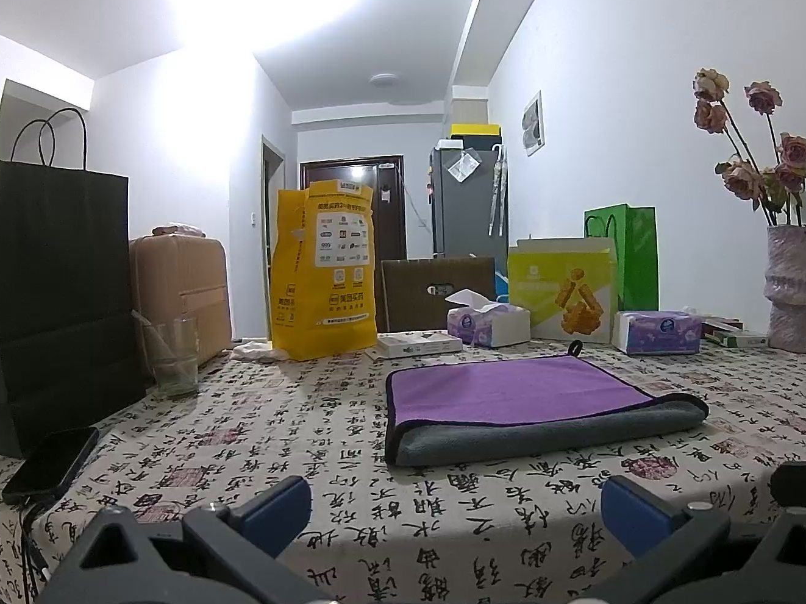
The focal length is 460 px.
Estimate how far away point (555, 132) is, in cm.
218.3
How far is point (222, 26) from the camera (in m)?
2.250
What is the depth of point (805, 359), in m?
0.641
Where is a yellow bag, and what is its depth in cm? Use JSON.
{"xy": [322, 268], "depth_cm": 74.2}
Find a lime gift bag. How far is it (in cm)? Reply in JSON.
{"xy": [630, 227], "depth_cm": 83.8}
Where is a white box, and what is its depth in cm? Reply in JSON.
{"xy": [485, 323], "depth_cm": 80.9}
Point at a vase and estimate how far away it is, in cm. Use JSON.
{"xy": [796, 270], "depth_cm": 66.3}
